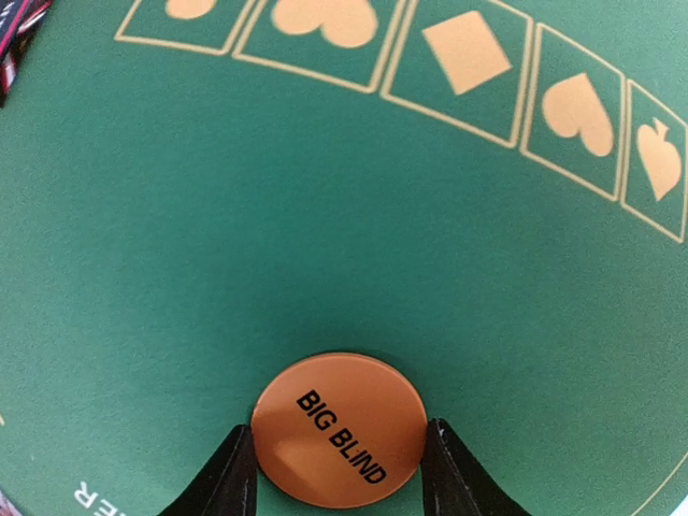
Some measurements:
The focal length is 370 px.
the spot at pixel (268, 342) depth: 9.6cm.
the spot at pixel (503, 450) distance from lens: 9.9cm.
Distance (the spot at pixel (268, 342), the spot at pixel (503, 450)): 8.2cm.
